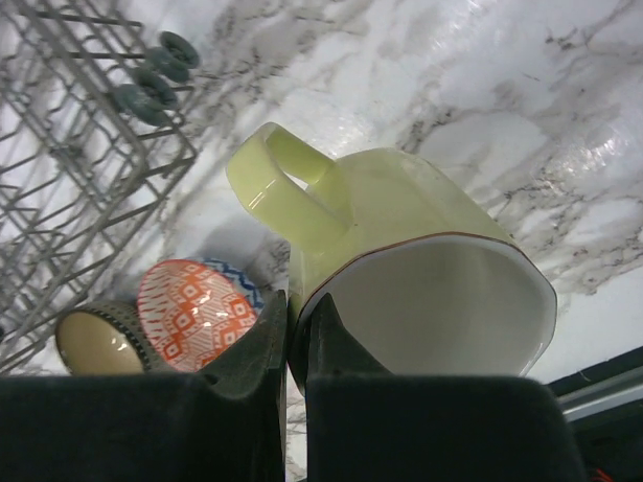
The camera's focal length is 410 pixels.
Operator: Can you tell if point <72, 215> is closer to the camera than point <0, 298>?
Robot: Yes
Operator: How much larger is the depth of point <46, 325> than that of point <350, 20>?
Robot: ~9.5 inches
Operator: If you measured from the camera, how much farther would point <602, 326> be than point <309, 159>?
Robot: ~4.6 inches
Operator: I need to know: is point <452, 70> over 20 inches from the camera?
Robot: No
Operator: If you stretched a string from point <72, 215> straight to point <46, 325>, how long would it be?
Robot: ~7.2 inches
